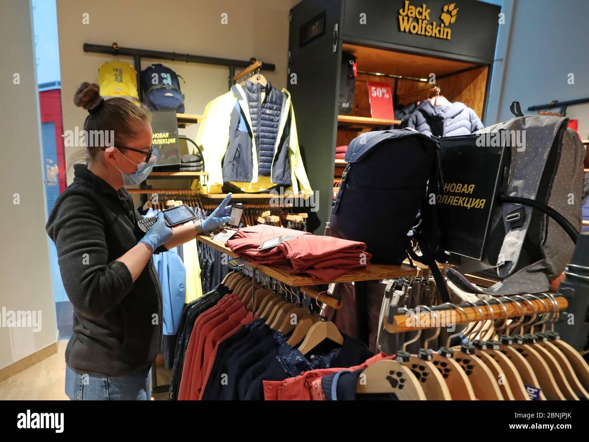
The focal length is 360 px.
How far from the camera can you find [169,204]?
2.61 m

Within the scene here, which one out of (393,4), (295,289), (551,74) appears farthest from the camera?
(551,74)

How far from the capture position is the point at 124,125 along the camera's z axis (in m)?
1.22

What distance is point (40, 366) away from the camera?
8.88 ft

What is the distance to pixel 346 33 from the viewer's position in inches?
101

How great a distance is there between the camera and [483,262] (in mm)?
1207

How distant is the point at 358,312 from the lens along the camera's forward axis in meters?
1.49

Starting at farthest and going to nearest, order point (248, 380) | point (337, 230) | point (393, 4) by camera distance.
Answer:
point (393, 4) → point (337, 230) → point (248, 380)

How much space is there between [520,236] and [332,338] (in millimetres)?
663

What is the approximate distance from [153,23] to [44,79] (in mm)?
959

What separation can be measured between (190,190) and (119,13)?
1521 mm

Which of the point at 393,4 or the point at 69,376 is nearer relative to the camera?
the point at 69,376

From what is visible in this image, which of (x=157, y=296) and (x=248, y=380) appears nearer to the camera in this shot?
(x=248, y=380)

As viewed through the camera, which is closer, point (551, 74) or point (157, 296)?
point (157, 296)

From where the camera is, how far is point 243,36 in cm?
326

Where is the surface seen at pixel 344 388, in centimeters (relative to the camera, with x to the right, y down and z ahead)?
(12, 39, 83)

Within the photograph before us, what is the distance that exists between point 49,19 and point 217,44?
126 centimetres

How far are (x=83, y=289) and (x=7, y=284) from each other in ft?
6.82

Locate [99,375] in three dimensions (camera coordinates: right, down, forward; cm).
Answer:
(-66, 52, 120)

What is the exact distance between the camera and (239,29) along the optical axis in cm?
324

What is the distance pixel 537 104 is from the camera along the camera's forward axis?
431 centimetres

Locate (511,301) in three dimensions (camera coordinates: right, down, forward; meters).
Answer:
(0.55, 0.20, 0.91)
